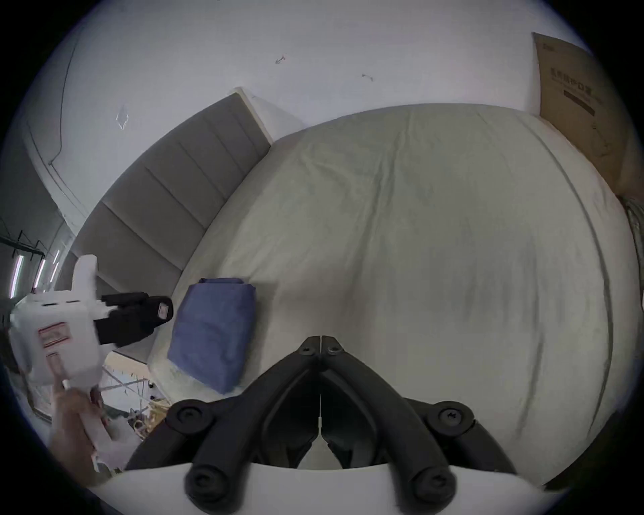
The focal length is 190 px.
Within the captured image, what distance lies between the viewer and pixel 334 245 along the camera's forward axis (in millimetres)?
313

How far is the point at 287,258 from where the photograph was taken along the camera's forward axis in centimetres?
33.8

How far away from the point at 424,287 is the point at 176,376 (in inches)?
19.64

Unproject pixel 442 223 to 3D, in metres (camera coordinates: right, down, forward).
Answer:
(0.189, -0.054, 0.257)

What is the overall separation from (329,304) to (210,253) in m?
0.399

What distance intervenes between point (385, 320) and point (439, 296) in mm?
75

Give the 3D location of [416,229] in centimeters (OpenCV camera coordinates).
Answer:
(14.7, -4.4, 27.0)

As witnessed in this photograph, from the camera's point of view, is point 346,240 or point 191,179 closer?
point 346,240

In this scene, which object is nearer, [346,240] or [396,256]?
[396,256]

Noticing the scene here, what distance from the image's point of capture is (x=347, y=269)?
0.278 m

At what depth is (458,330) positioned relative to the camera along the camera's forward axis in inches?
6.81

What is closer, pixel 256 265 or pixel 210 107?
pixel 256 265

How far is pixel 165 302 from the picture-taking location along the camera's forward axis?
0.181 metres

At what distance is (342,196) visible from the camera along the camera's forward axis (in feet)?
1.239

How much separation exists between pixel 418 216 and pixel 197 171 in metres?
0.680

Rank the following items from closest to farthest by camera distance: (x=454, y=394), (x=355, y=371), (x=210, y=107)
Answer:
(x=355, y=371), (x=454, y=394), (x=210, y=107)

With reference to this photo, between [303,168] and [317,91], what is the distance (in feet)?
1.692

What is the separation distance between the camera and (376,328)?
8.50 inches

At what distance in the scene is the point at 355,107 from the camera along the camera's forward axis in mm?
694

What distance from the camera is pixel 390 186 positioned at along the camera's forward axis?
13.53 inches

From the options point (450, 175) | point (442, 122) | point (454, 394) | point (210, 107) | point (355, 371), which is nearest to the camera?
point (355, 371)

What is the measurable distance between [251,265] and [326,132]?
0.620 m

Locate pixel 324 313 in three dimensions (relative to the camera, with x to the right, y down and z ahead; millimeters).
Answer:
(4, 76, 253)
